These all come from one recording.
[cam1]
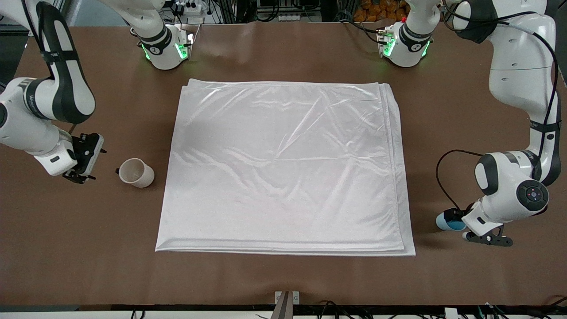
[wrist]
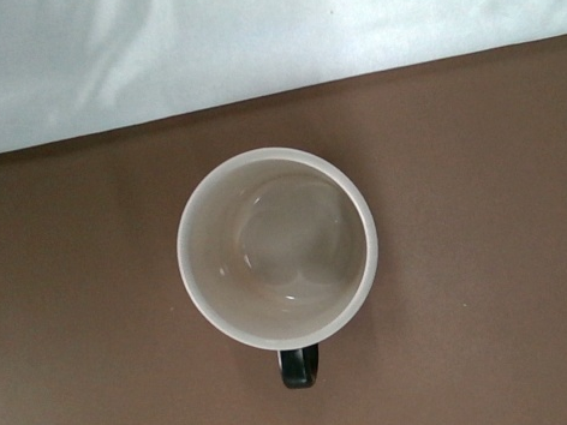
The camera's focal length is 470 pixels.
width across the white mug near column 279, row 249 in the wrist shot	9.7 cm.
